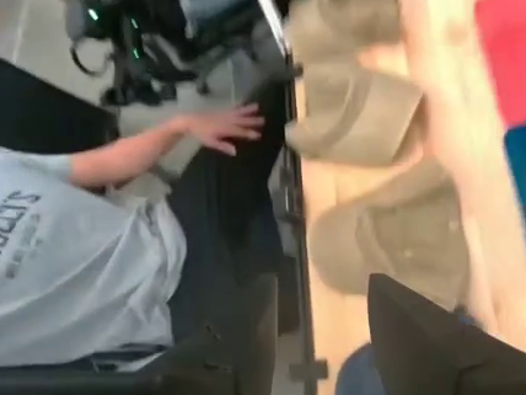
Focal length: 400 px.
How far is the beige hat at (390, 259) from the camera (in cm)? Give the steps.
Actual size ≈ 18.5 cm
Edges: (338, 288), (460, 222)
Apparent size = √((460 − 338)² + (288 − 222)²) = 139 px
Depth = focal length × actual size ÷ apparent size = 400 × 18.5 ÷ 139 = 53.2 cm
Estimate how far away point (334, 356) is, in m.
0.571
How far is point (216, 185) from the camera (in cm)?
104.3
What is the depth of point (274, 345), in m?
0.097
